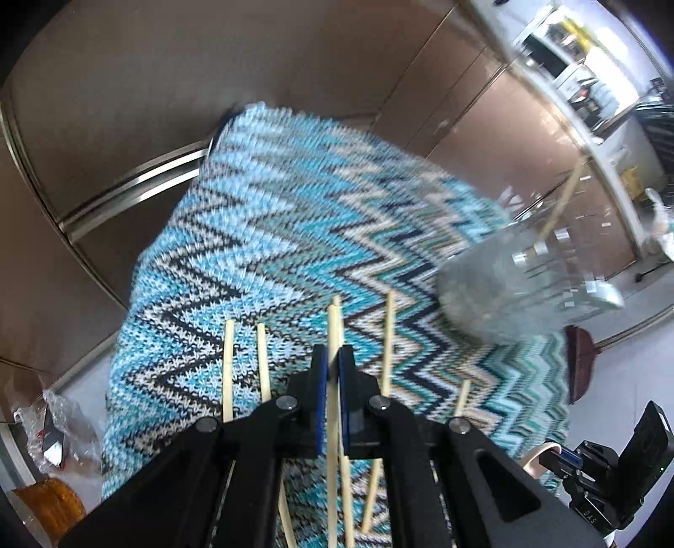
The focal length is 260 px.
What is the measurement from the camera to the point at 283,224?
0.199m

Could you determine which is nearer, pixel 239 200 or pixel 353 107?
pixel 239 200

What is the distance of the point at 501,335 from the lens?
210mm

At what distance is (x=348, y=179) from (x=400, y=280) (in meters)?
0.114

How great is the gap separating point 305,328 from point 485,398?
19.1cm

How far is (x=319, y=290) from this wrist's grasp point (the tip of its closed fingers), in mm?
64

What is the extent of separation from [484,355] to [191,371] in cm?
25.9

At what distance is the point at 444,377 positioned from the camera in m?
0.197

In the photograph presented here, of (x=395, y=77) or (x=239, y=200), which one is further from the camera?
(x=395, y=77)

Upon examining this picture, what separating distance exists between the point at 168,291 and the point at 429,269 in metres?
0.223

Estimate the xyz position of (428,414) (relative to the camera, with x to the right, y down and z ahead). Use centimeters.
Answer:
(7.6, 10.4, 17.8)

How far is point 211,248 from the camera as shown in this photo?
0.548ft

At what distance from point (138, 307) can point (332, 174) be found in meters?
0.208

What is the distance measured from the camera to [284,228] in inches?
7.76

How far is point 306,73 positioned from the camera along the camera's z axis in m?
0.246

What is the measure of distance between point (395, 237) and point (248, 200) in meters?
0.137

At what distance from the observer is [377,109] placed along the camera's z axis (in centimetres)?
43.1

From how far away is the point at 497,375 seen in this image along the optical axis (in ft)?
0.732

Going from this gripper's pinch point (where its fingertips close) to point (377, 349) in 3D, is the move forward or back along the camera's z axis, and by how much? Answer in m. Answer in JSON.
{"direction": "forward", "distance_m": 0.054}

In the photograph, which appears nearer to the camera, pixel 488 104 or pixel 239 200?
pixel 239 200

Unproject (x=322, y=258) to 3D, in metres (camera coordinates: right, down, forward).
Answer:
(-0.009, -0.020, 0.199)

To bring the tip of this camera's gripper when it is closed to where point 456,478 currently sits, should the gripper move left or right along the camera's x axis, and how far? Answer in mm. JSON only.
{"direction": "right", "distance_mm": 32}

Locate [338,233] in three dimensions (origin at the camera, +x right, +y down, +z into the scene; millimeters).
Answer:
(4, -43, 215)

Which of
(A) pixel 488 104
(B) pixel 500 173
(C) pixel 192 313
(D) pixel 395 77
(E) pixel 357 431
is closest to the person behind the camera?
(E) pixel 357 431

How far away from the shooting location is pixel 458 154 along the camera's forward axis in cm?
87.7

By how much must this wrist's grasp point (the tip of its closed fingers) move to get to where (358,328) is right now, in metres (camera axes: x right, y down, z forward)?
(0.018, -0.002, 0.055)

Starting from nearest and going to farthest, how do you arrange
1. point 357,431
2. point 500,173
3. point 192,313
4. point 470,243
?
point 357,431, point 192,313, point 470,243, point 500,173
